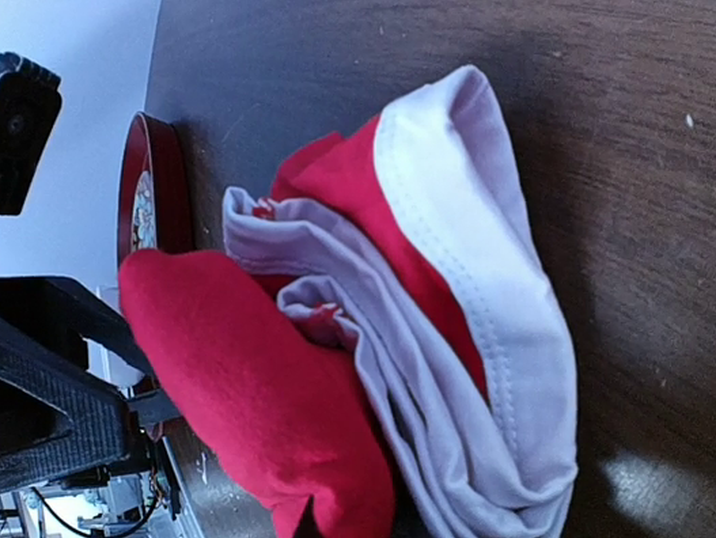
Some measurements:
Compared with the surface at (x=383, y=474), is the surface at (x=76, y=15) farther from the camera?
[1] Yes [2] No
1

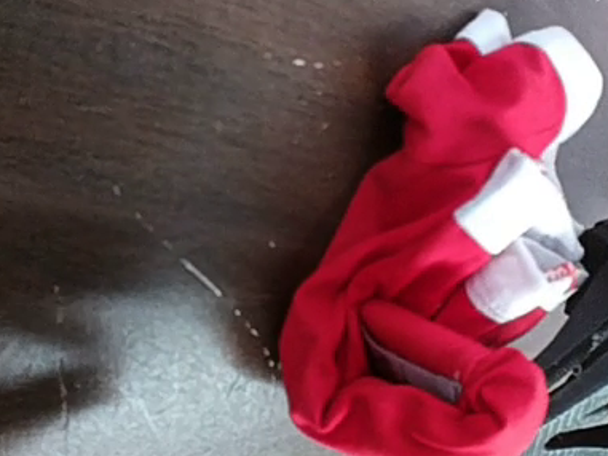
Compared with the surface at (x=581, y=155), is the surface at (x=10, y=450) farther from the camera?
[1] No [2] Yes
1

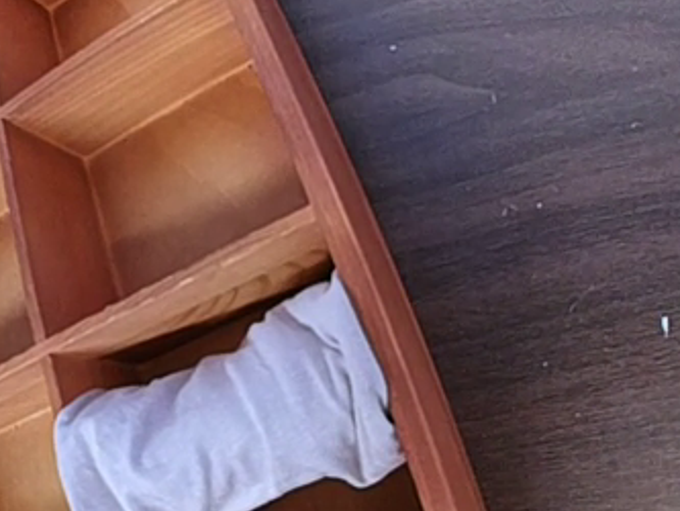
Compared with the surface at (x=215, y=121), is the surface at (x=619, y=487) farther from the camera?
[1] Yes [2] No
2

